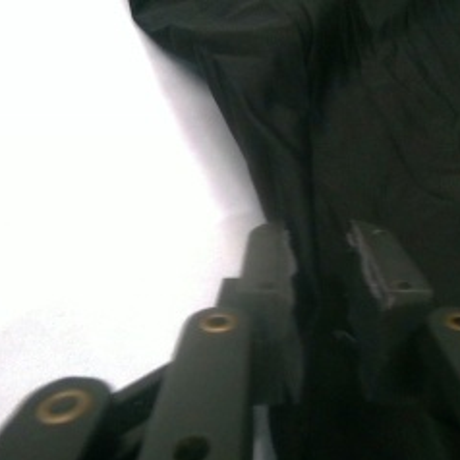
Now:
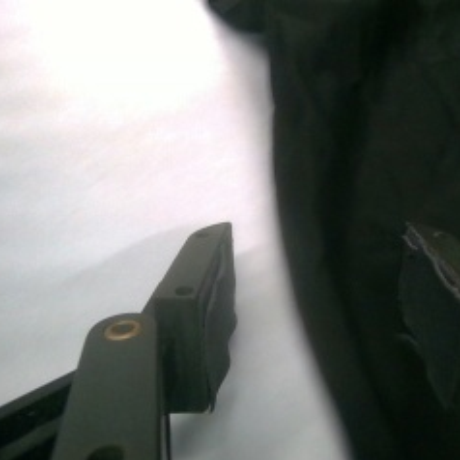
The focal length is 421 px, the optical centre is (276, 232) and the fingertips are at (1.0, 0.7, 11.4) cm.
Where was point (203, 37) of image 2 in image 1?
[135, 56]
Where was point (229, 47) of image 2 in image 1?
[163, 68]
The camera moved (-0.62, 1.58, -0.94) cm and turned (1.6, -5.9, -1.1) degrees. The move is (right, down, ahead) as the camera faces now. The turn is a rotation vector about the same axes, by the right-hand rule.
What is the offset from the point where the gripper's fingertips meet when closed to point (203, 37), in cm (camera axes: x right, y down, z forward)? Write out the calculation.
In image 1: (135, 56)
Lens distortion: small
With the camera's turn undone = (135, 56) rotated by (-1.6, 5.9, 1.1) degrees = (186, 72)
Parallax in y = 72 - 37 = 35 px
Pixels from centre = 72 - 232 = -160 px
Depth = (focal length · move down - pixels from centre · move ahead) / parallax = (421 · 1.58 - (-160) · (-0.94)) / 35 = (665.18 - 150.4) / 35 = 514.78 / 35 = 14.7 cm
Right of the camera = (x - centre x) · depth / focal length = (203 - 276) · 14.7 / 421 = -2.5 cm
Down from the camera = (y - centre y) · depth / focal length = (37 - 232) · 14.7 / 421 = -6.8 cm
From the fingertips = (right, down, depth) - fingertips = (-2.5, -6.8, 14.7) - (1.0, 0.7, 11.4) = (-3.5, -7.5, 3.3) cm
Between the fingers? no
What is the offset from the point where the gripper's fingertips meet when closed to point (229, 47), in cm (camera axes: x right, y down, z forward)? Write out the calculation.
In image 1: (163, 68)
Lens distortion: small
With the camera's turn undone = (163, 68) rotated by (-1.6, 5.9, 1.1) degrees = (212, 83)
Parallax in y = 83 - 47 = 36 px
Pixels from centre = 83 - 232 = -149 px
Depth = (focal length · move down - pixels from centre · move ahead) / parallax = (421 · 1.58 - (-149) · (-0.94)) / 36 = (665.18 - 140.06) / 36 = 525.12 / 36 = 14.6 cm
Right of the camera = (x - centre x) · depth / focal length = (229 - 276) · 14.6 / 421 = -1.6 cm
Down from the camera = (y - centre y) · depth / focal length = (47 - 232) · 14.6 / 421 = -6.4 cm
From the fingertips = (right, down, depth) - fingertips = (-1.6, -6.4, 14.6) - (1.0, 0.7, 11.4) = (-2.6, -7.1, 3.2) cm
Between the fingers? no
